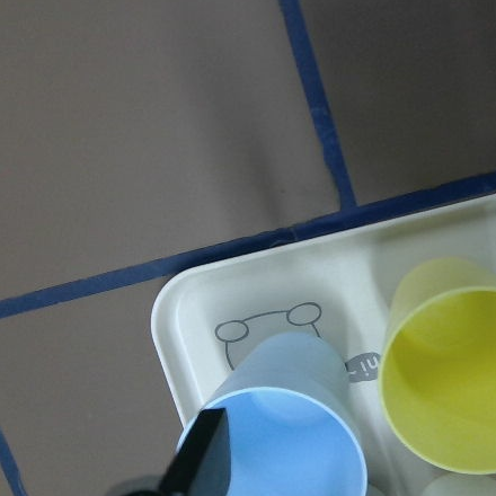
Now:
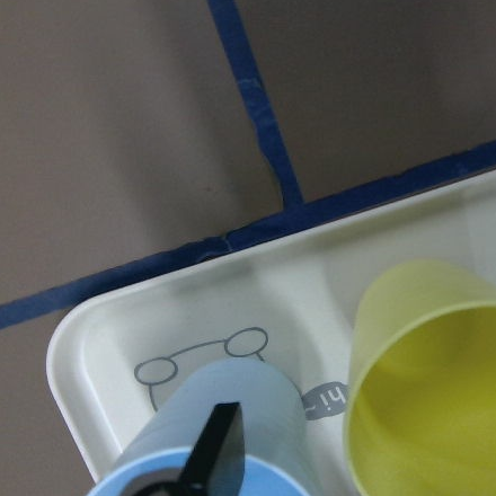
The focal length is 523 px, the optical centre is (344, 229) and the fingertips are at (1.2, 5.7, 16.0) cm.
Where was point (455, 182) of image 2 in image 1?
[481, 197]
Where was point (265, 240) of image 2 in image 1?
[323, 233]
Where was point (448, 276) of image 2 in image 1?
[465, 271]
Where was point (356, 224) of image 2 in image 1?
[397, 226]
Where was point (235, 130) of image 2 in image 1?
[306, 146]
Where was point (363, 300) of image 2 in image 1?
[399, 286]
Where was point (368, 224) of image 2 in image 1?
[405, 227]
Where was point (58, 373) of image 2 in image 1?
[158, 327]
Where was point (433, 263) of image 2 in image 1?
[458, 260]
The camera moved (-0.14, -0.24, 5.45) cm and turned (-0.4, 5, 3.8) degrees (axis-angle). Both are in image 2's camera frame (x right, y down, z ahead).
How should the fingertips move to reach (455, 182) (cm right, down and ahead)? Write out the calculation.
In image 1: (481, 197)
Lens distortion: small
Without the rotation = (481, 197) rotated by (0.4, -5, -3.8) degrees = (431, 187)
Disparity in x = 431 − 455 = -24 px
Pixels from centre = 431 − 344 = 87 px
Depth = (focal length × move right − pixels from centre × move ahead) ÷ disparity = (523 × (-0.14) − 87 × 5.45) ÷ (-24) = (-73.22 − 474.15) ÷ (-24) = -547.37 ÷ (-24) = 22.8 cm
Right of the camera = (x − centre x) × depth ÷ focal length = (455 − 344) × 22.8 ÷ 523 = 4.8 cm
Down from the camera = (y − centre y) × depth ÷ focal length = (182 − 229) × 22.8 ÷ 523 = -2.0 cm
From the fingertips = (right, down, depth) − fingertips = (4.8, -2.0, 22.8) − (1.2, 5.7, 16.0) = (3.6, -7.7, 6.8) cm
Would closing now pinch that exact spot? no
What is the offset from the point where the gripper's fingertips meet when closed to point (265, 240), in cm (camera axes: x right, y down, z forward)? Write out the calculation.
In image 1: (323, 233)
Lens distortion: small, but there's too little parallax to triangulate reliably
Estimated depth ≈ 21.9 cm
Right of the camera = (x − centre x) × depth ÷ focal length = (265 − 344) × 21.9 ÷ 523 = -3.3 cm
Down from the camera = (y − centre y) × depth ÷ focal length = (240 − 229) × 21.9 ÷ 523 = 0.5 cm
From the fingertips = (right, down, depth) − fingertips = (-3.3, 0.5, 21.9) − (1.2, 5.7, 16.0) = (-4.5, -5.2, 5.9) cm
Would closing now pinch that exact spot? no
